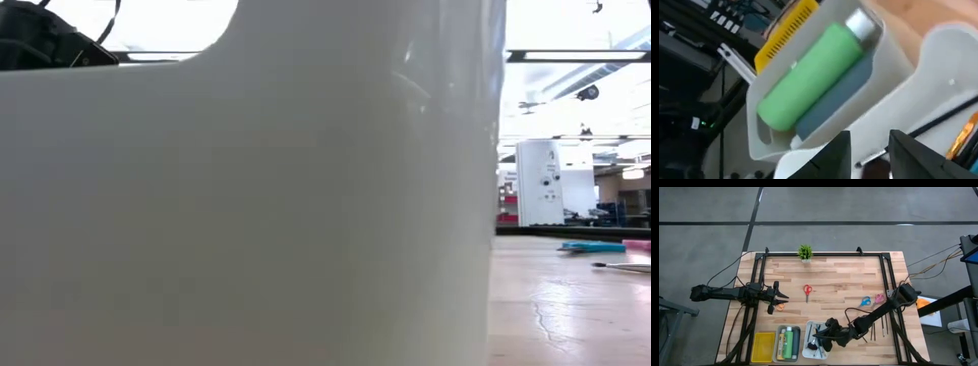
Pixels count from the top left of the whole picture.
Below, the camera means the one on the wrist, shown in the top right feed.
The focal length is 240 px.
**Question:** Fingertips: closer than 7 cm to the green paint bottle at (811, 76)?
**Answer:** No

